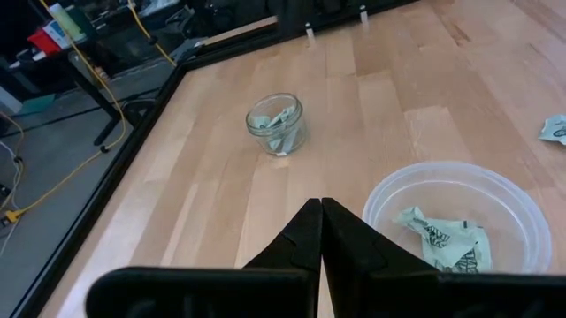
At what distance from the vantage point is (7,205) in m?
2.467

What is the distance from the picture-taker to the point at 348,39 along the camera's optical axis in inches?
20.41

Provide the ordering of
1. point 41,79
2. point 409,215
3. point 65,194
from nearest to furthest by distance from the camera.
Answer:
point 409,215
point 65,194
point 41,79

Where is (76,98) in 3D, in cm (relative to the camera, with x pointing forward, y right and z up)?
(388.0, -286.5, 87.3)

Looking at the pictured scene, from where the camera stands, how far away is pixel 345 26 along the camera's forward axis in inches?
21.96

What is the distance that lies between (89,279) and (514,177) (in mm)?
450

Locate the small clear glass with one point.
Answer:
[276, 124]

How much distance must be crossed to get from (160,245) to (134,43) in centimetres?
377.4

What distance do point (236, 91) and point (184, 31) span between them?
3.231m

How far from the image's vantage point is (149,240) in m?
0.340

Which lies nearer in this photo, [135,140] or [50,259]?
[50,259]

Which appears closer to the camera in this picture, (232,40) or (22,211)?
(232,40)

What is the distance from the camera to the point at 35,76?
13.680 feet

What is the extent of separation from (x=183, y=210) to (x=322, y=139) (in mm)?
195

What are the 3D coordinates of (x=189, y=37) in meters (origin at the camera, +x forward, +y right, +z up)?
(3.350, -1.130, 1.469)

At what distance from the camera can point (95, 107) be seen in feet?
11.097

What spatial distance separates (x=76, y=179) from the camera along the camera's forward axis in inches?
92.85

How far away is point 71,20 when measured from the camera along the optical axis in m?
1.880
